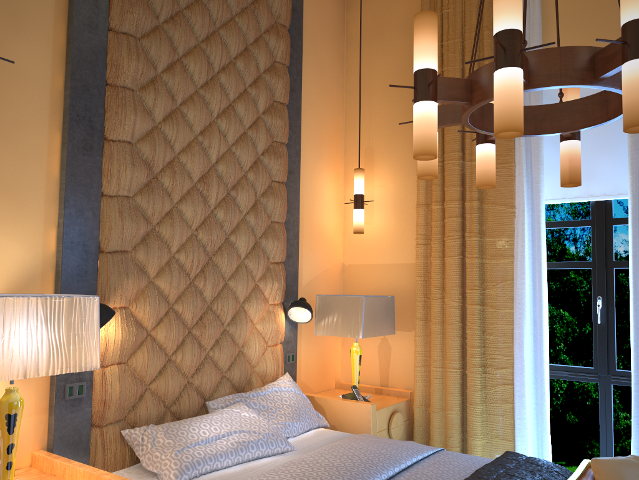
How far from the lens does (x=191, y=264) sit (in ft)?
10.8

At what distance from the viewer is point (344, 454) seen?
9.42ft

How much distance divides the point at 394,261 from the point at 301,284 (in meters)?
0.80

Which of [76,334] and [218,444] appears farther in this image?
[218,444]

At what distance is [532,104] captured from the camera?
3.88 metres

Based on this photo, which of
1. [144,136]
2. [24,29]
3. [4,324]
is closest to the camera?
[4,324]

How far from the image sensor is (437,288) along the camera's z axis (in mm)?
4079

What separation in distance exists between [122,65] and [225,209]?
1.03 m

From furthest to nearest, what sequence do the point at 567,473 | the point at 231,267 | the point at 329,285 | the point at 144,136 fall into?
the point at 329,285 > the point at 231,267 > the point at 144,136 > the point at 567,473

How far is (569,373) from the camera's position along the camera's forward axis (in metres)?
3.96

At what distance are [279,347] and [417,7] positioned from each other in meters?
2.98

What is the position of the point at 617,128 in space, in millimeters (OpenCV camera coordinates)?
(2080, -859, 3861)

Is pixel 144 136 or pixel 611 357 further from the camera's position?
pixel 611 357

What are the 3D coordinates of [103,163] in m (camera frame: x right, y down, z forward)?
(-1.11, -0.46, 2.86)

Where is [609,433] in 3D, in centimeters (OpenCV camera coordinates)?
(199, 125, 380)

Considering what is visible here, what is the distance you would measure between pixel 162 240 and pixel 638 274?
2913 mm

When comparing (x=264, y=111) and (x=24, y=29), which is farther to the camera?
(x=264, y=111)

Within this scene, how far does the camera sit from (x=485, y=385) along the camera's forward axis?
12.8 ft

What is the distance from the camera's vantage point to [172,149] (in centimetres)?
322

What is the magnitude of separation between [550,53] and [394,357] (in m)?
3.06

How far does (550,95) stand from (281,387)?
2894 mm

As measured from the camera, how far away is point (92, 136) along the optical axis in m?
2.82

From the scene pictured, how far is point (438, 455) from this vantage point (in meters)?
3.12
